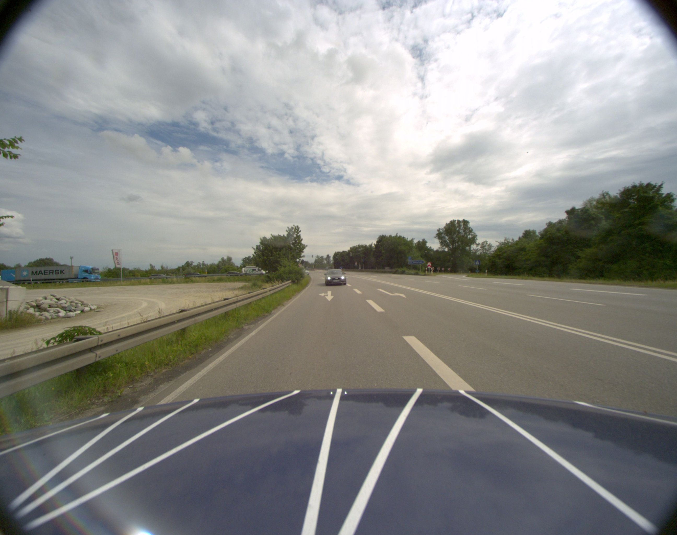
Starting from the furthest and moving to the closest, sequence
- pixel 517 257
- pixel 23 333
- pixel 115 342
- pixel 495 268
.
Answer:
pixel 495 268 > pixel 517 257 > pixel 23 333 > pixel 115 342

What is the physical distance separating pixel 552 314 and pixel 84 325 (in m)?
23.8

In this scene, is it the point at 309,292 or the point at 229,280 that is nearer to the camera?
the point at 309,292

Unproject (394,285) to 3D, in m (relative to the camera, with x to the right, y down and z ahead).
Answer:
(4.43, 1.21, 19.20)

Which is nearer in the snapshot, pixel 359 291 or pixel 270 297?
pixel 270 297

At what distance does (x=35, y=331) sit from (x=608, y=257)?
4664 centimetres

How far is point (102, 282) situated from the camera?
53.6 metres

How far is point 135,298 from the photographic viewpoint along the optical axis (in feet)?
91.1

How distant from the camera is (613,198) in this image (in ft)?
103

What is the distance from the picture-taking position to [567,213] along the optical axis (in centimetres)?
3139

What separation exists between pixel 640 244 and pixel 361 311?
2812cm

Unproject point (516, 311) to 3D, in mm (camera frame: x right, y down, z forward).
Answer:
(5713, 1335, 7677)

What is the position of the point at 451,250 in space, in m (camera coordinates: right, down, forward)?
(35.71, -6.21, 76.21)

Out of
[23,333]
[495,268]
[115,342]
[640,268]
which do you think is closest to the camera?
[115,342]

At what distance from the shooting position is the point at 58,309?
18090mm

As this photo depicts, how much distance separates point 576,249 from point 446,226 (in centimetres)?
4870

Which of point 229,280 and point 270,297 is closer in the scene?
point 270,297

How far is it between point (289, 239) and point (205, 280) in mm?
31163

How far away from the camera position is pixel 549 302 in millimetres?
9274

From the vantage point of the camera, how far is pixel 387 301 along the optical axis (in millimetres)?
10940

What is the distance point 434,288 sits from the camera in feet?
51.6

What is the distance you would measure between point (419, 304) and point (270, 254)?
30.9 meters

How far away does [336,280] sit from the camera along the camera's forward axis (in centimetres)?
2079
